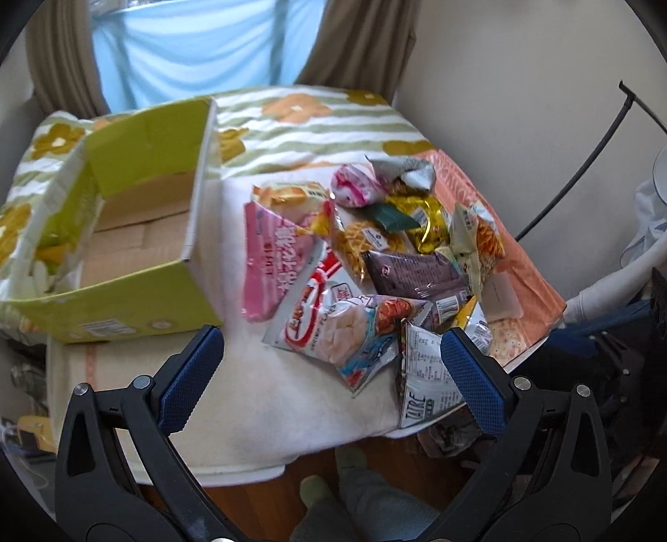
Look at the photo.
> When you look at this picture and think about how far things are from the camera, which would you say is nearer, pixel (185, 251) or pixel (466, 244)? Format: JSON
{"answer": "pixel (185, 251)"}
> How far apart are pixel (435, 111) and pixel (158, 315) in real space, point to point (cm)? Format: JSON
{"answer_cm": 125.8}
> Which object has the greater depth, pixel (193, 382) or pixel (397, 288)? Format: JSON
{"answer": "pixel (397, 288)"}
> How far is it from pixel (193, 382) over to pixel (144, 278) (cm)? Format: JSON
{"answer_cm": 9.9}
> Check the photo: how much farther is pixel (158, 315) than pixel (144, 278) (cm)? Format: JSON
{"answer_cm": 4.1}
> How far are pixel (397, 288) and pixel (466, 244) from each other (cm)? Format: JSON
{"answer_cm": 9.7}
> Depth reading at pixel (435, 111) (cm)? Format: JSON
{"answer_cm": 99.1}
